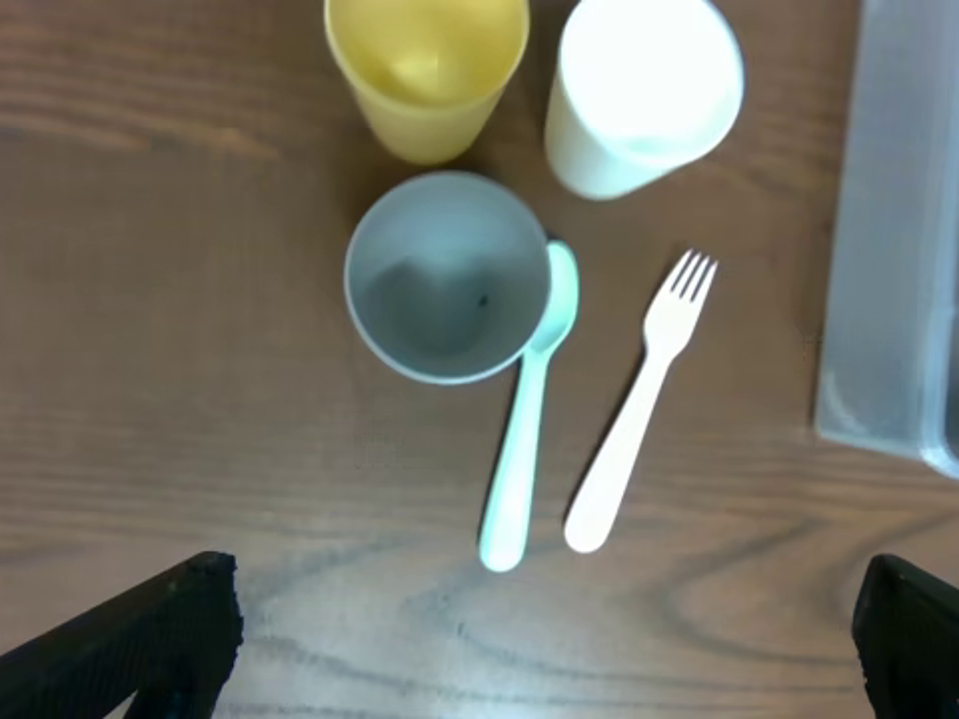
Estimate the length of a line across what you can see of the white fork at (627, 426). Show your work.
Physical size ≈ 16.5 cm
Edges: (579, 549), (697, 252)
Size in the image = √((697 − 579)² + (549 − 252)²) = 320 px
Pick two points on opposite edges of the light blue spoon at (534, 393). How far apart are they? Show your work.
Physical size ≈ 16.2 cm
Edges: (495, 570), (567, 247)
Size in the image = √((567 − 495)² + (570 − 247)²) = 331 px
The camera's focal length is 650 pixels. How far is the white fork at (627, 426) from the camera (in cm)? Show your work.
Depth = focal length × physical size / size in the image = 650 × 16.5 / 320 = 33.5 cm
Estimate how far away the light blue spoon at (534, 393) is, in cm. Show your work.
Depth = focal length × physical size / size in the image = 650 × 16.2 / 331 = 31.8 cm
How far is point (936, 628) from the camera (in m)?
0.073
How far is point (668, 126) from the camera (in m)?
0.261
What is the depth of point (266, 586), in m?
0.298
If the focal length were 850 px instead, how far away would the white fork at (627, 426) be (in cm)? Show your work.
Depth = focal length × physical size / size in the image = 850 × 16.5 / 320 = 43.8 cm
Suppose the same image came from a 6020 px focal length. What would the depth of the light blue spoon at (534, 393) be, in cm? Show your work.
Depth = focal length × physical size / size in the image = 6020 × 16.2 / 331 = 294.6 cm
